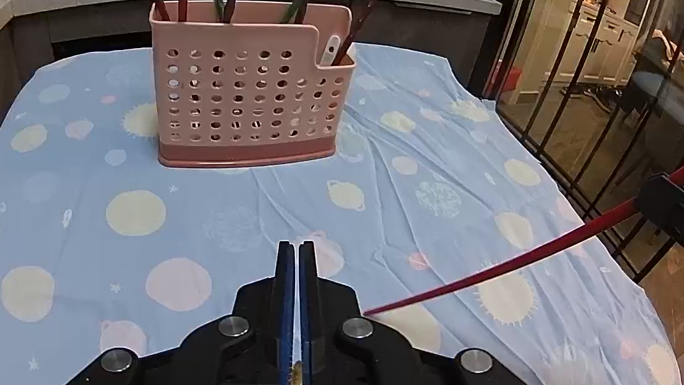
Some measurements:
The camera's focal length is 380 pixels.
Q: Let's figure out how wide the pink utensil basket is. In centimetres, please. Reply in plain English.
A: Something like 17.8 cm.
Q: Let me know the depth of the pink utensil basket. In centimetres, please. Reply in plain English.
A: Roughly 32.3 cm.
